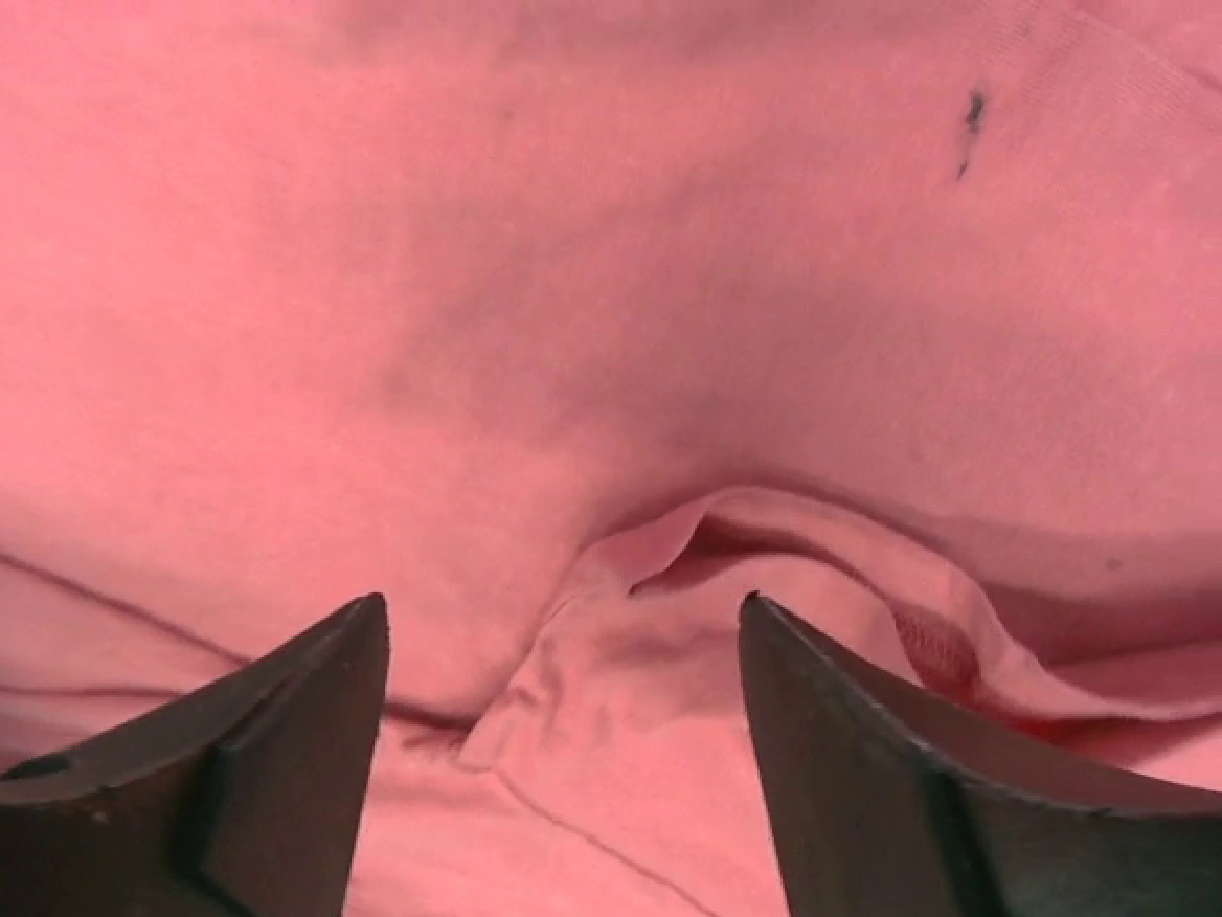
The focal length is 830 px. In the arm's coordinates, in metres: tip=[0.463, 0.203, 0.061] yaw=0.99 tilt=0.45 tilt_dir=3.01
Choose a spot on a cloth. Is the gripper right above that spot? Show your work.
Cloth: at (555, 323)
Spot straight below the gripper: (603, 504)
Gap right in the image ≈ -0.011 m
Gap up in the image ≈ 0.042 m
Image right, in the arm's axes = (cos(yaw), sin(yaw)) = (cos(0.99), sin(0.99)) = (0.549, 0.836)
Image up, in the arm's axes = (-sin(yaw), cos(yaw)) = (-0.836, 0.549)
Move = gap right × image right + gap up × image up = -0.011 × (0.549, 0.836) + 0.042 × (-0.836, 0.549) = (-0.041, 0.014) m
Goal = tip + move = (0.463, 0.203) + (-0.041, 0.014) = (0.422, 0.217) m
Distance to move = √((-0.041)² + 0.014²) = 0.043 m
Lined up (within 0.02 m)? 0.043 ≥ 0.02, so no
